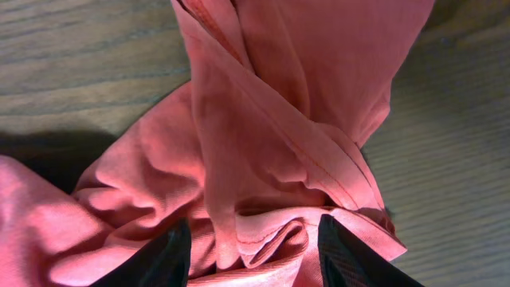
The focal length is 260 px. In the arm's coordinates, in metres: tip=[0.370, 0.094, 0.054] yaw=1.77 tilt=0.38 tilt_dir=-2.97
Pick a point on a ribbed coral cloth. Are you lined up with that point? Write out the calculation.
Ribbed coral cloth: at (237, 159)
Going straight down, the gripper lands at: (251, 218)
Error right in the picture ≈ -0.006 m
Error up in the picture ≈ 0.026 m
Picture right, in the arm's axes = (cos(yaw), sin(yaw)) = (cos(1.77), sin(1.77)) = (-0.198, 0.980)
Picture up, in the arm's axes = (-sin(yaw), cos(yaw)) = (-0.980, -0.198)
Move = error right × picture right + error up × picture up = -0.006 × (-0.198, 0.980) + 0.026 × (-0.980, -0.198) = (-0.024, -0.011) m
Goal = tip + move = (0.370, 0.094) + (-0.024, -0.011) = (0.346, 0.083) m
Length of the move = √((-0.024)² + (-0.011)²) = 0.026 m
Lined up (within 0.02 m)? 0.026 ≥ 0.02, so no
